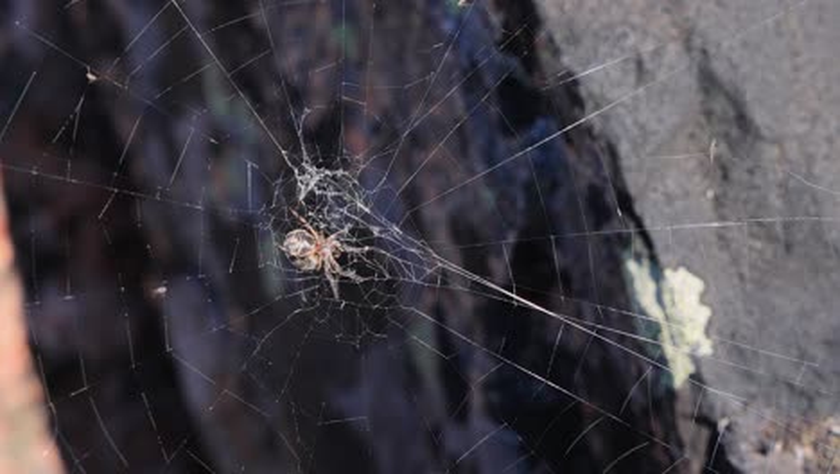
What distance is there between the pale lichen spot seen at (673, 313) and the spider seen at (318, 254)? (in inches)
Approx. 2.6 inches

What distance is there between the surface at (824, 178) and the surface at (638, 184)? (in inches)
Approx. 1.2 inches

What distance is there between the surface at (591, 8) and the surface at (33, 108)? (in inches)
Approx. 3.6 inches

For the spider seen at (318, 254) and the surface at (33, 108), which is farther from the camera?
The spider seen at (318, 254)

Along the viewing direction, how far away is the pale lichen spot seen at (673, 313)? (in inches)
Approx. 8.2 inches

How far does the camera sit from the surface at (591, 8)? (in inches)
Approx. 8.2 inches

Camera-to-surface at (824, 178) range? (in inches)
Approx. 8.0 inches

